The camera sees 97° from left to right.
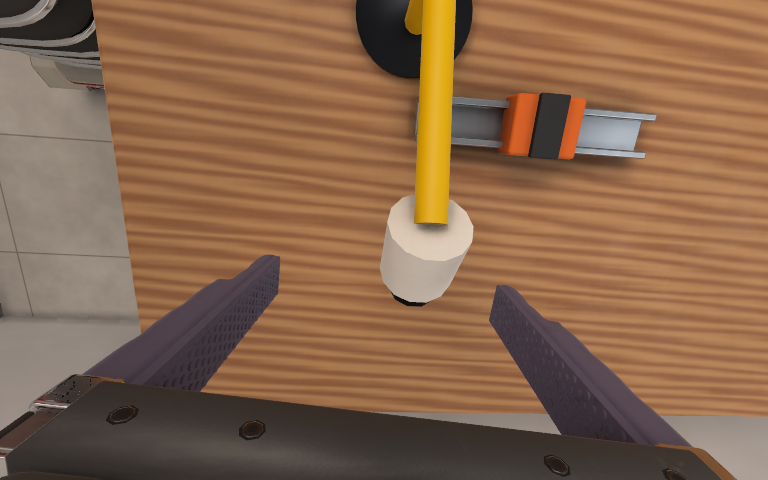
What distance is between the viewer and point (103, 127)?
1.094 meters

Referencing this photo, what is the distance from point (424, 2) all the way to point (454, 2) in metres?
0.019

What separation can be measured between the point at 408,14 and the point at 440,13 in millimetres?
110

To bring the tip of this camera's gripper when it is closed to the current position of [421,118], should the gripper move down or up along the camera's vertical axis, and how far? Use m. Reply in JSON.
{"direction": "up", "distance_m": 0.107}

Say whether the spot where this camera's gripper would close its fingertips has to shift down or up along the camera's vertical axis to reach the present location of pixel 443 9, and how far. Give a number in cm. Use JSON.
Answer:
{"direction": "up", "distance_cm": 17.5}

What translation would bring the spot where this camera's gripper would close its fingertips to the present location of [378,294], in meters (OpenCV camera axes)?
(-0.009, 0.041, 0.238)

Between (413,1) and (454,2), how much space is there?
77 mm

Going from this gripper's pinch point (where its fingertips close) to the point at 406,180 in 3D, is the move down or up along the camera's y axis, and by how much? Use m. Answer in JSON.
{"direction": "up", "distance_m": 0.100}

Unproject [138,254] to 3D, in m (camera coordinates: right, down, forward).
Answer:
(-0.294, 0.017, 0.410)

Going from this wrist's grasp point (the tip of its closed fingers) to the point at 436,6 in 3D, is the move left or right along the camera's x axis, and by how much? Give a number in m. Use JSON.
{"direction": "right", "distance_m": 0.032}

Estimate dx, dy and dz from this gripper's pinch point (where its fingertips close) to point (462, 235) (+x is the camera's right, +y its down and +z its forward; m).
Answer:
(0.048, -0.032, 0.010)

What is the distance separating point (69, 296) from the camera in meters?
1.251

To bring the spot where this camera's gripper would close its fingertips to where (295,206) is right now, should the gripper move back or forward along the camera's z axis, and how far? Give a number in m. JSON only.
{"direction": "forward", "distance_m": 0.198}

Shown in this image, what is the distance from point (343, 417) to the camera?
0.231 ft

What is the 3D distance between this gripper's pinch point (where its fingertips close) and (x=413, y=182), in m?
0.224

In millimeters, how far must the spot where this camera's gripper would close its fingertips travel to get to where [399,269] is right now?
22

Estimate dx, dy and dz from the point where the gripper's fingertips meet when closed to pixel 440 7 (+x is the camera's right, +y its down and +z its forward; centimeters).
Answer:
(3.4, -17.7, 1.1)

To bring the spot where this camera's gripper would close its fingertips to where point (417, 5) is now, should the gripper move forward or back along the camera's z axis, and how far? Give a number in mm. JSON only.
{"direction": "forward", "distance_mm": 76}

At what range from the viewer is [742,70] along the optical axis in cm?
39.1

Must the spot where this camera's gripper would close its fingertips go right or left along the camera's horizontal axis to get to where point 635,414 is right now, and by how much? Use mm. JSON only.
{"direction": "right", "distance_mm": 72}
